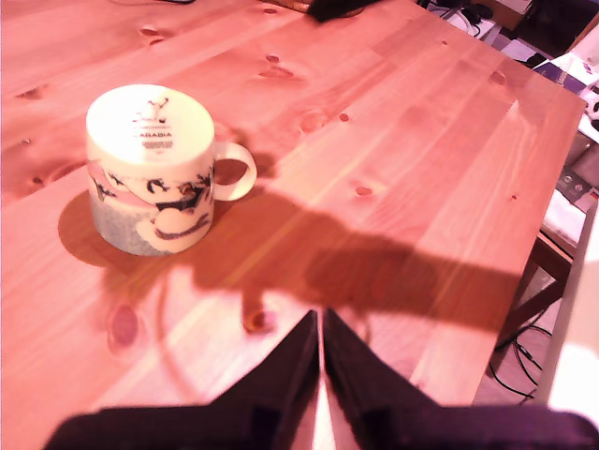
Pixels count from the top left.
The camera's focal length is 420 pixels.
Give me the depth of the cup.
Roughly 23.8 centimetres.
